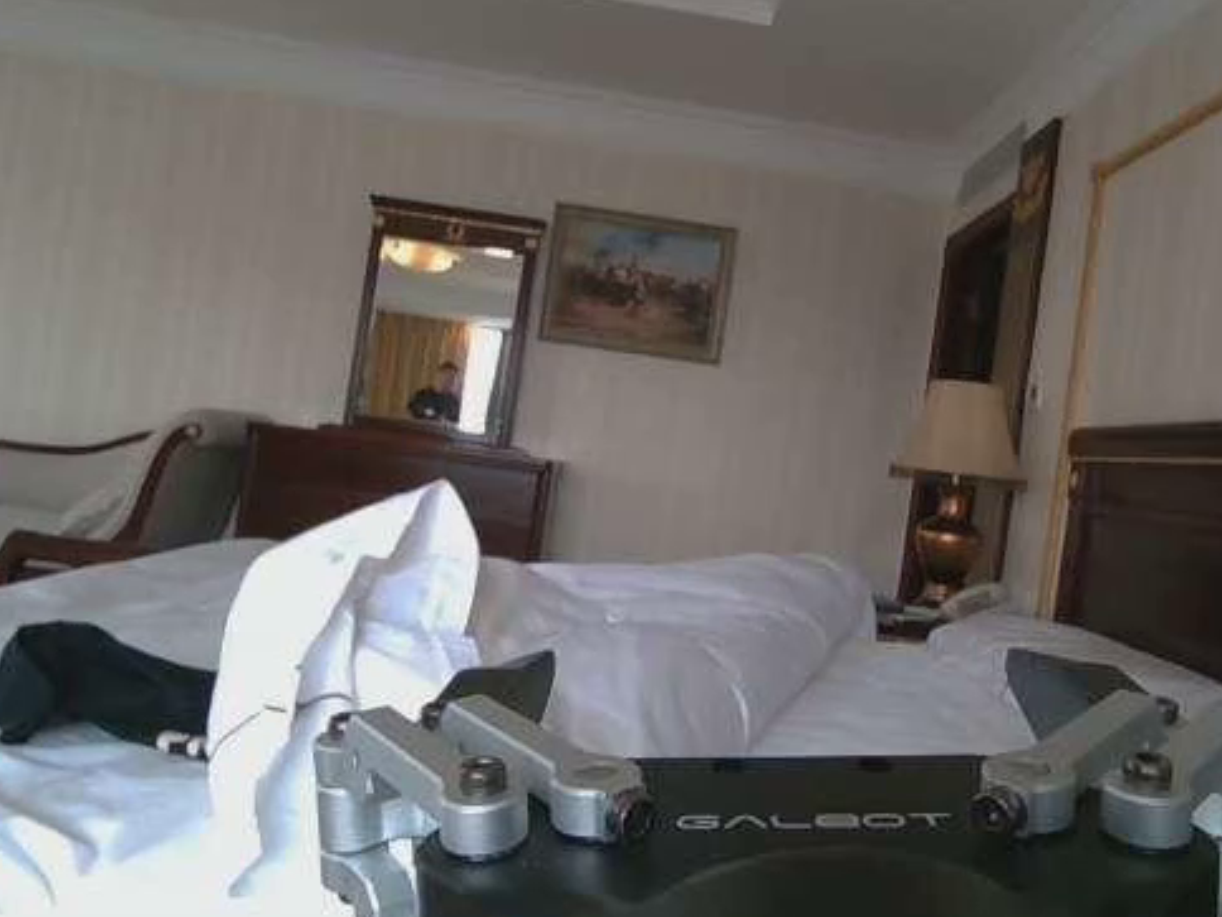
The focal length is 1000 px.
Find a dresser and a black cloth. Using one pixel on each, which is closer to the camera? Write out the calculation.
Dresser: pixel (306, 478), depth ~ 382.1 cm
Black cloth: pixel (59, 670), depth ~ 97.9 cm
Comparison: 97.9 < 382.1
Closer: black cloth
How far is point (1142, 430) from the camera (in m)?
2.391
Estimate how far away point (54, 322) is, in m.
4.184
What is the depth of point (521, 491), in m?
3.899
